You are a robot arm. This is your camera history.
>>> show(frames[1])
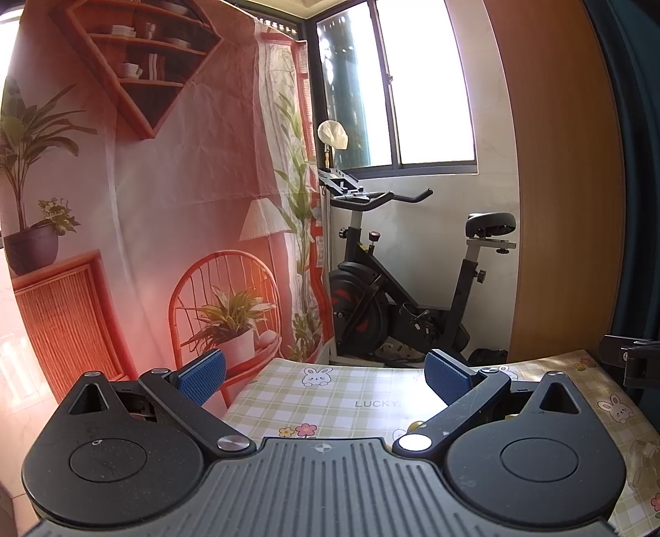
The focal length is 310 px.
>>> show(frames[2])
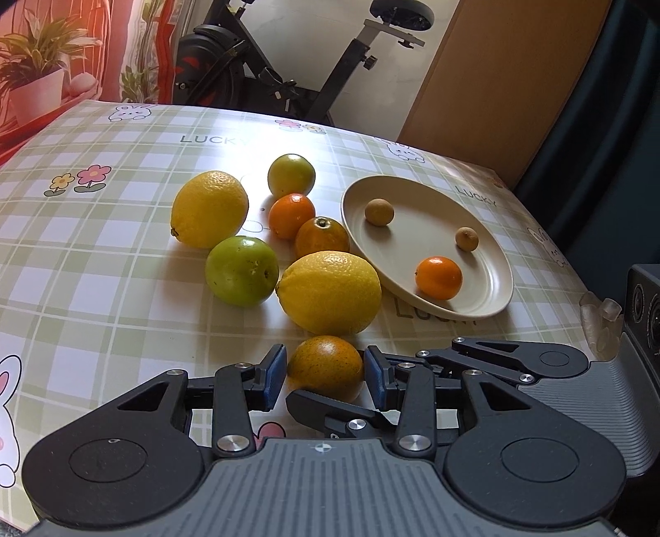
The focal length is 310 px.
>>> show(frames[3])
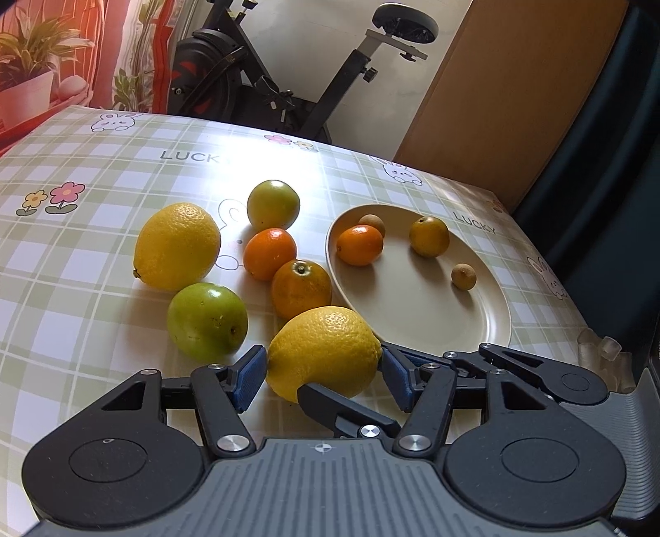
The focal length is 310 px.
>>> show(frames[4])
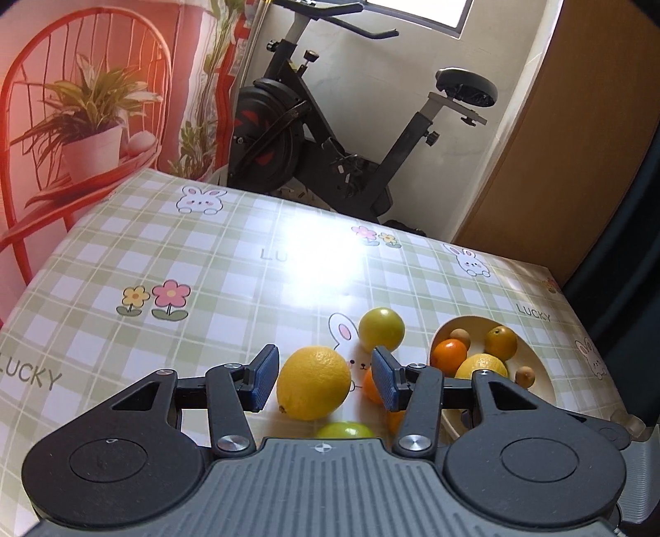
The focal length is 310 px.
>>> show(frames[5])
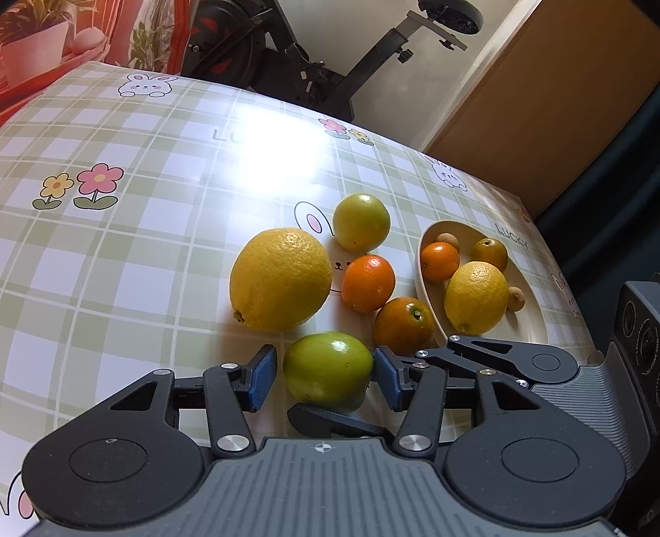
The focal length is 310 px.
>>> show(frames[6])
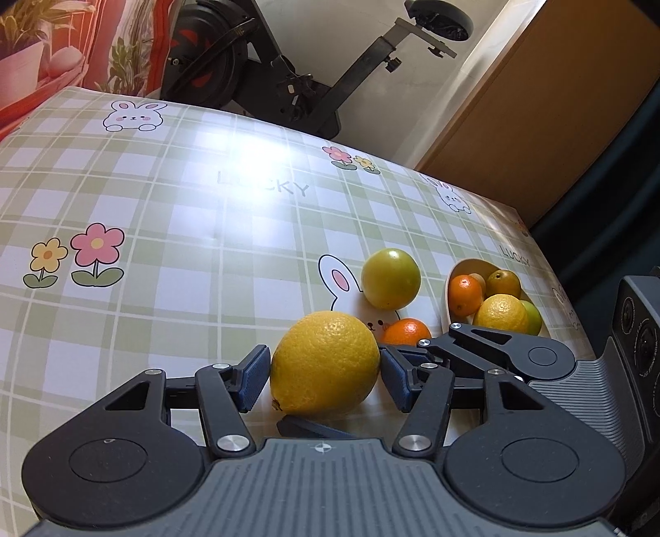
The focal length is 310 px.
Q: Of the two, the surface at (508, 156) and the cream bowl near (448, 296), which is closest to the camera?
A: The cream bowl near (448, 296)
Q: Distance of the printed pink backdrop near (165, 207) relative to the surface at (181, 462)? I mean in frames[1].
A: 74.1 cm
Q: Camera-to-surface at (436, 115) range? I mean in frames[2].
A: 59.7 cm
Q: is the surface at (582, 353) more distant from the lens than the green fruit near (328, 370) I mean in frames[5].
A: Yes
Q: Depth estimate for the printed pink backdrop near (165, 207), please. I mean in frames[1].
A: 66.5 cm
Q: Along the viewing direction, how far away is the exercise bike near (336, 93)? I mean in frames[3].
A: 87.1 cm
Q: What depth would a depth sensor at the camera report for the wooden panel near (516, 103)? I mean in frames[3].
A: 47.5 cm
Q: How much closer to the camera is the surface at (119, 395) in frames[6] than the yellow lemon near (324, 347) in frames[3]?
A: 6.4 cm
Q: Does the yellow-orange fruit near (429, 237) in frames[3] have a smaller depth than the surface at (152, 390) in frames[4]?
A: No
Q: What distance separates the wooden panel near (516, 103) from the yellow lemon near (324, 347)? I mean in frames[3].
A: 65.6 cm
